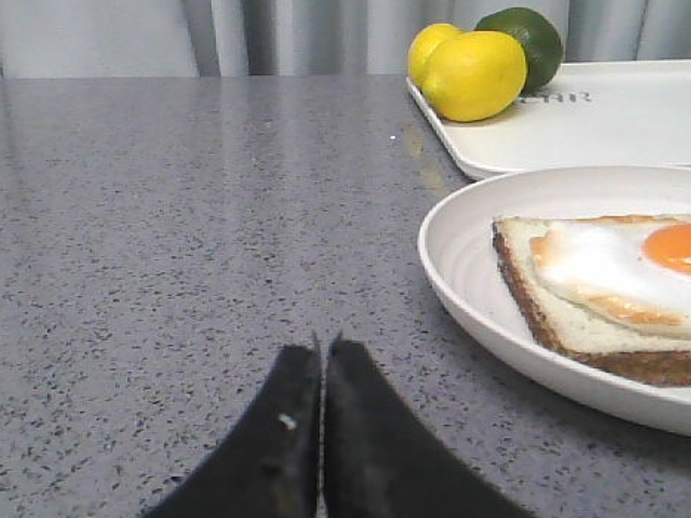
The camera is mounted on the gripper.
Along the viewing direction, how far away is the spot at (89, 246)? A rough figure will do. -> approximately 35 cm
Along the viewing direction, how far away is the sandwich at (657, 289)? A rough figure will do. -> approximately 26 cm
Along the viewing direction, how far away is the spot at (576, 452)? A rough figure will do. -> approximately 22 cm
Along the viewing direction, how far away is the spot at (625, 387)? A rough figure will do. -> approximately 21 cm
